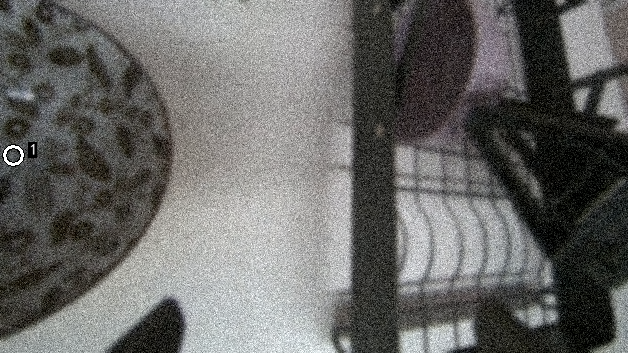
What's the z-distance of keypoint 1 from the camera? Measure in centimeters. 13.9 centimetres
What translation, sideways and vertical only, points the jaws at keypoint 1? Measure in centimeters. left: 14.2 centimetres and up: 1.9 centimetres
